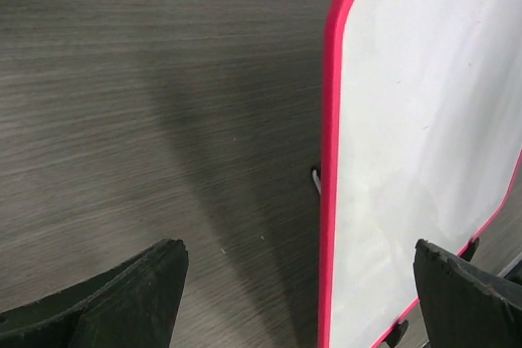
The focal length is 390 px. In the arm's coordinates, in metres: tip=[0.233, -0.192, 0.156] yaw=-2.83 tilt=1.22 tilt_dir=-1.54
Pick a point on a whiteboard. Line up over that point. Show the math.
Whiteboard: pixel (440, 47)
Spot straight below the gripper: (173, 270)
Offset right in the image ≈ 0.076 m
Offset up in the image ≈ 0.109 m
Image right, in the arm's axes = (cos(yaw), sin(yaw)) = (cos(-2.83), sin(-2.83)) = (-0.952, -0.307)
Image up, in the arm's axes = (-sin(yaw), cos(yaw)) = (0.307, -0.952)
Move = offset right × image right + offset up × image up = 0.076 × (-0.952, -0.307) + 0.109 × (0.307, -0.952) = (-0.039, -0.127) m
Goal = tip + move = (0.233, -0.192) + (-0.039, -0.127) = (0.194, -0.319) m
Distance to move = √((-0.039)² + (-0.127)²) = 0.133 m
Already lined up (within 0.02 m)? 0.133 ≥ 0.02, so no
